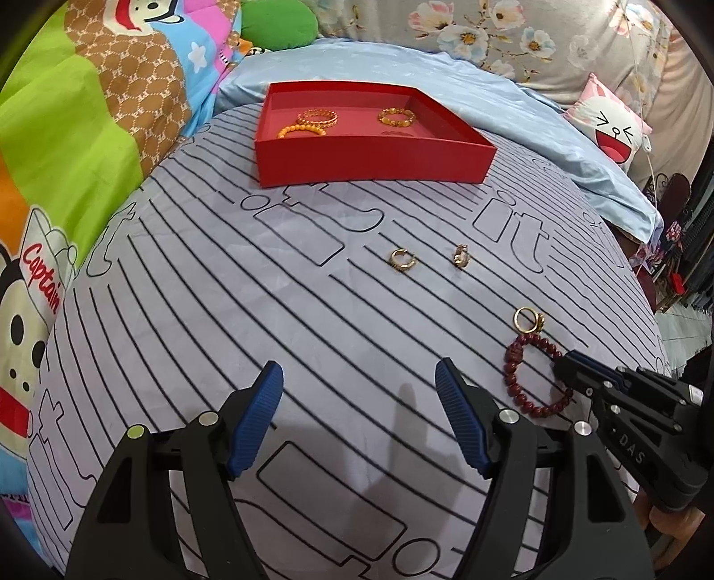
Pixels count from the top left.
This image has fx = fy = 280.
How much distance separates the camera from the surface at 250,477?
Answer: 10.7 cm
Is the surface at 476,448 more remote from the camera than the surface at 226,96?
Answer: nope
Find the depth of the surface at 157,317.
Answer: 14.7 cm
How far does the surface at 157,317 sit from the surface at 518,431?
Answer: 20.1 cm
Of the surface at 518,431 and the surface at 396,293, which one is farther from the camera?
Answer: the surface at 396,293
